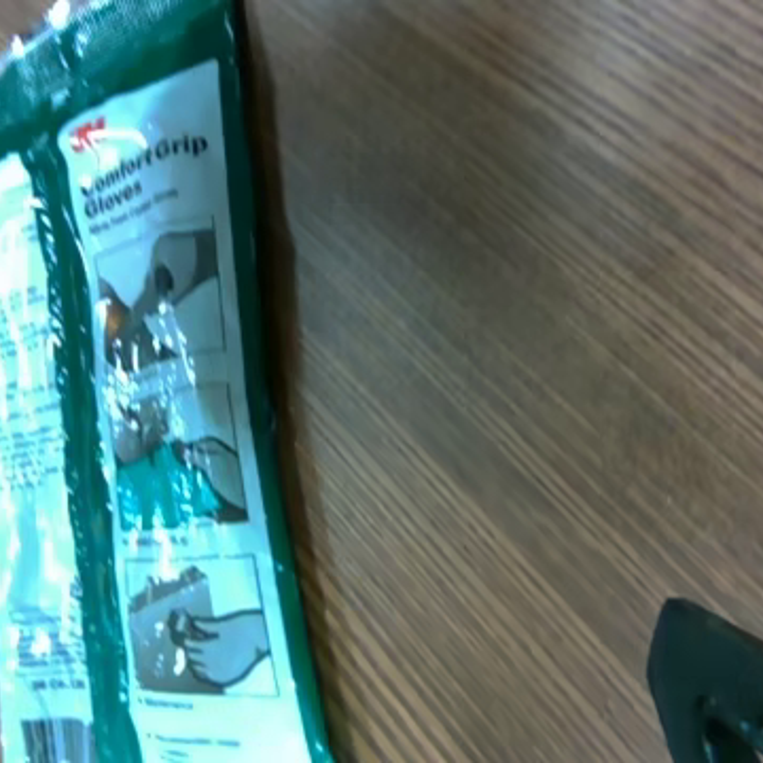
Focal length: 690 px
**Question:** Is the package @ (155, 670) rightward of where the gripper currently is?
**Answer:** No

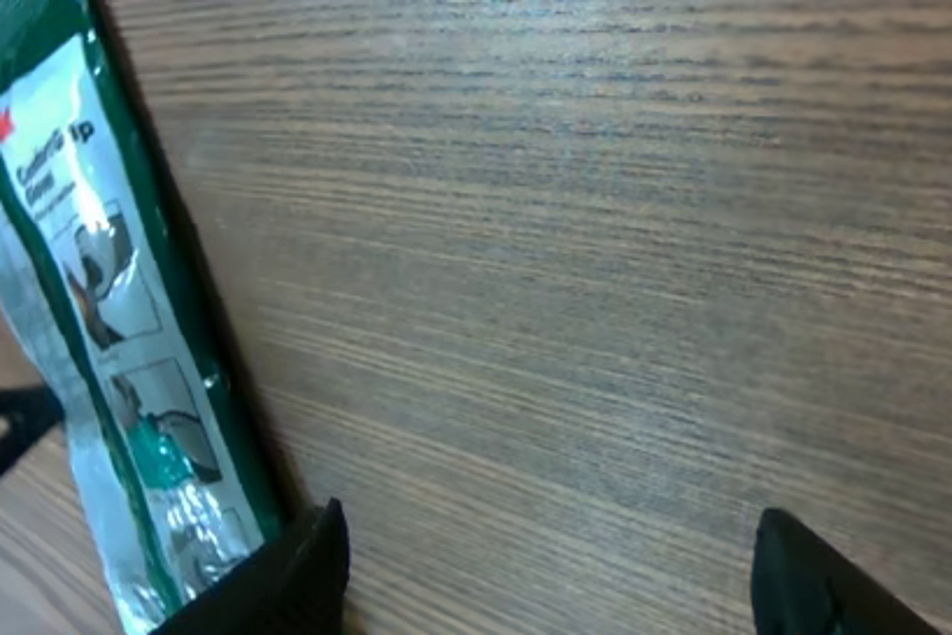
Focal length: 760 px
**Question:** Is the package @ (52, 166) rightward of where the gripper currently is?
**Answer:** No

